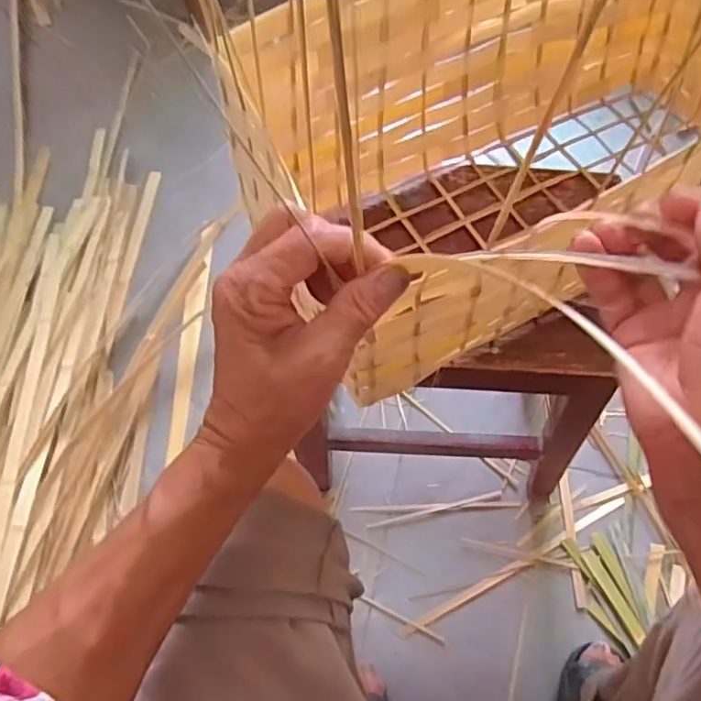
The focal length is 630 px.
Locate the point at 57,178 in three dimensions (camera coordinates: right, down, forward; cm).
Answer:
(-46.6, -27.4, 114.3)

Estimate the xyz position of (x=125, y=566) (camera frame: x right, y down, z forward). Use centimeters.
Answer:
(-9.9, 9.9, 29.6)

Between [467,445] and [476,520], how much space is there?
177mm

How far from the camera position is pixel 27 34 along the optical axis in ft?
4.309

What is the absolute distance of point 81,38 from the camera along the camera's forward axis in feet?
4.269

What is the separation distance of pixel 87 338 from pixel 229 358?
0.714m

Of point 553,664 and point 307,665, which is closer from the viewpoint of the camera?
point 307,665

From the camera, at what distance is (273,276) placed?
0.310 m

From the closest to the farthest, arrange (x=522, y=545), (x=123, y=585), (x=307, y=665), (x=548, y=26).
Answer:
(x=123, y=585), (x=307, y=665), (x=548, y=26), (x=522, y=545)

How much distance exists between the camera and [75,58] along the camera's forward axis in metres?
1.279

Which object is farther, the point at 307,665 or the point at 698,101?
the point at 698,101

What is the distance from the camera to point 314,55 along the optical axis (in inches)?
18.10

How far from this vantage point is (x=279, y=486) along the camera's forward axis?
403mm

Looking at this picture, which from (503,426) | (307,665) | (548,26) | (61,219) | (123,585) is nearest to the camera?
(123,585)

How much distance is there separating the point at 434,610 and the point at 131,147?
883 millimetres

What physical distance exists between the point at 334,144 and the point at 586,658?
0.604 m

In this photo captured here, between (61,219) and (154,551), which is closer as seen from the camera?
(154,551)

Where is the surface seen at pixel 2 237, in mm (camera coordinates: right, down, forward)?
(-512, -162, 1058)

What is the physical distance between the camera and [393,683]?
704 millimetres

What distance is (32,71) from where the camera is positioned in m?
1.268

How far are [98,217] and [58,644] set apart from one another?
2.956 ft

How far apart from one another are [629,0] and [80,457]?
81.3 centimetres

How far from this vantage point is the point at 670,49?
594 millimetres
